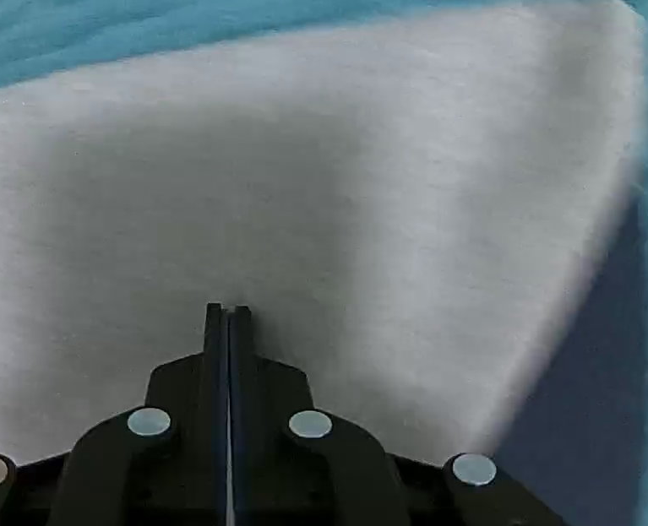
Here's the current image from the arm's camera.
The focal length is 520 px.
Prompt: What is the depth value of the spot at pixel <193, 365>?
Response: The spot at pixel <193, 365> sits about 9.7 cm away.

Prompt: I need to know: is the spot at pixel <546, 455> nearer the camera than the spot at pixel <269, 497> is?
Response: nope

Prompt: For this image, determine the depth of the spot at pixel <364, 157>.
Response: Around 13.2 cm.

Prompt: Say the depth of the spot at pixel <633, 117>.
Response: The spot at pixel <633, 117> sits about 12.4 cm away.

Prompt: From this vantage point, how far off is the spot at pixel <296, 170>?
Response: Looks like 13.4 cm.

